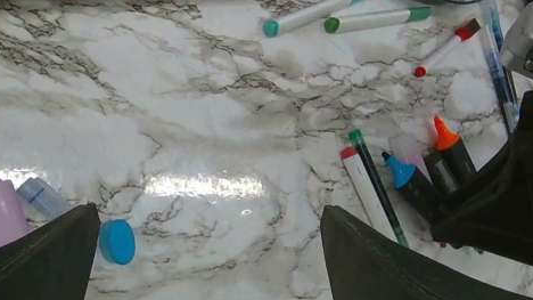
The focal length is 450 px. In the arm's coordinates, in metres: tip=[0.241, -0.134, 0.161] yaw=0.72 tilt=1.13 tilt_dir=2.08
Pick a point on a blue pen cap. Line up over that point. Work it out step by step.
Blue pen cap: at (117, 245)
Where the gripper would land: (133, 233)
Error right in the image ≈ -0.009 m
Error up in the image ≈ -0.007 m
Image right, in the arm's axes = (cos(yaw), sin(yaw)) = (cos(0.72), sin(0.72)) = (0.752, 0.659)
Image up, in the arm's axes = (-sin(yaw), cos(yaw)) = (-0.659, 0.752)
Move = error right × image right + error up × image up = -0.009 × (0.752, 0.659) + (-0.007) × (-0.659, 0.752) = (-0.002, -0.011) m
Target = tip + move = (0.241, -0.134) + (-0.002, -0.011) = (0.239, -0.145) m
Length of the move = √((-0.002)² + (-0.011)²) = 0.011 m
Lined up before the move (within 0.02 m)? 0.011 < 0.02, so yes
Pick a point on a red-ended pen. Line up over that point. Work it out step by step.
Red-ended pen: at (465, 32)
Where the gripper would land: (133, 233)
Error right in the image ≈ 0.318 m
Error up in the image ≈ 0.201 m
Image right, in the arm's axes = (cos(yaw), sin(yaw)) = (cos(0.72), sin(0.72)) = (0.752, 0.659)
Image up, in the arm's axes = (-sin(yaw), cos(yaw)) = (-0.659, 0.752)
Move = error right × image right + error up × image up = 0.318 × (0.752, 0.659) + 0.201 × (-0.659, 0.752) = (0.107, 0.361) m
Target = tip + move = (0.241, -0.134) + (0.107, 0.361) = (0.348, 0.227) m
Length of the move = √(0.107² + 0.361²) = 0.377 m
Lined up before the move (within 0.02 m)? 0.377 ≥ 0.02, so no
